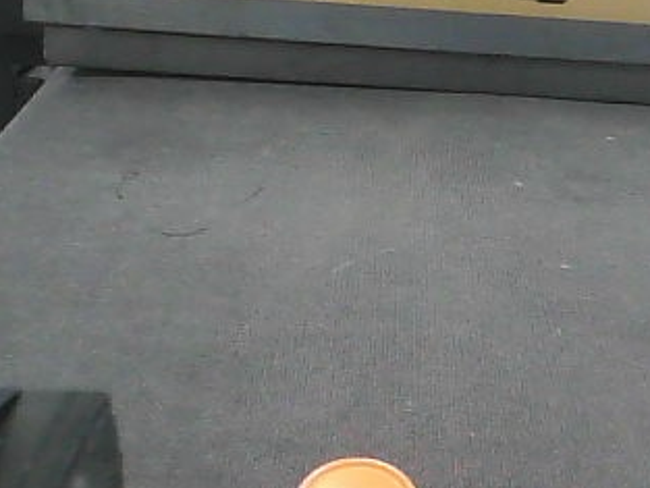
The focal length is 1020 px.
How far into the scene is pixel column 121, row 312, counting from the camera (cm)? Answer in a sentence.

Pixel column 121, row 312 has a depth from the camera of 61.4 centimeters.

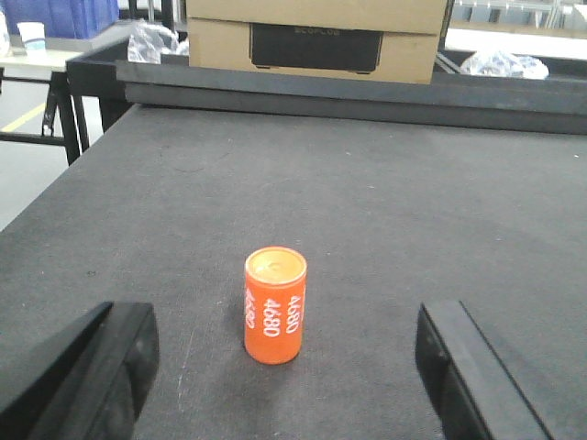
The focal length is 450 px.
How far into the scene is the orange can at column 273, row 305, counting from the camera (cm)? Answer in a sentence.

The orange can at column 273, row 305 has a depth from the camera of 32.4 centimeters.

